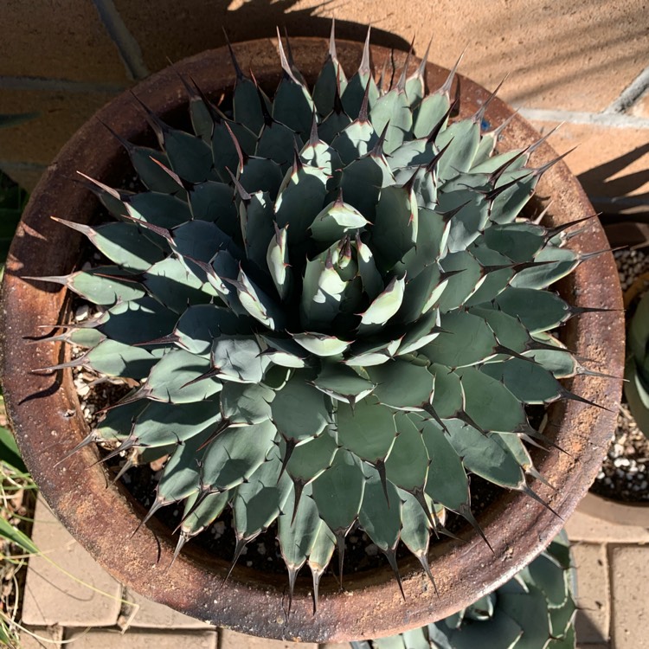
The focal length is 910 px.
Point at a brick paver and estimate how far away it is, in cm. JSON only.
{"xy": [61, 587], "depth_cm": 80.6}
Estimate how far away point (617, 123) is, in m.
0.702
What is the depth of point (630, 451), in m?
0.755
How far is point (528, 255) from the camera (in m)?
0.510
